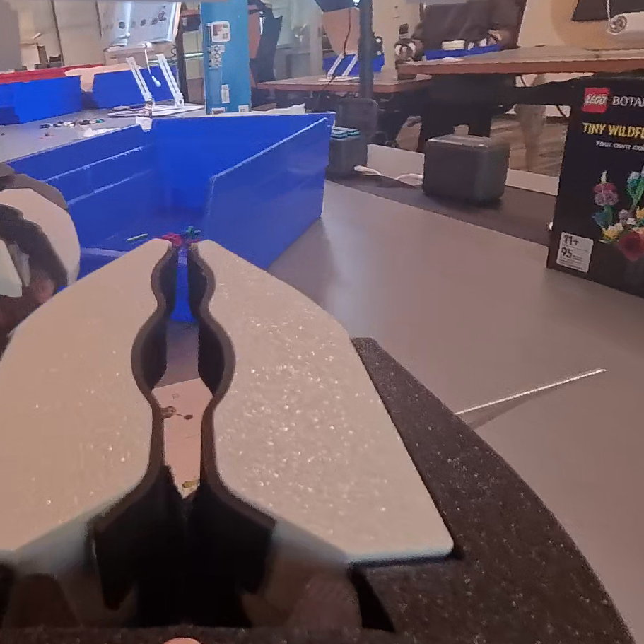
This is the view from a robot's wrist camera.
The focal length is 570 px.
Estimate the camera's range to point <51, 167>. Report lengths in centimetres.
45.8 centimetres
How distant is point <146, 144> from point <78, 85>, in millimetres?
1194 millimetres
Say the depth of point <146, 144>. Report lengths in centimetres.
59.4 centimetres
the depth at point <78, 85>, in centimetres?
153.3 centimetres
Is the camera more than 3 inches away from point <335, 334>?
yes
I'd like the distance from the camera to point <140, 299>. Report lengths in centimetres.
10.0 centimetres
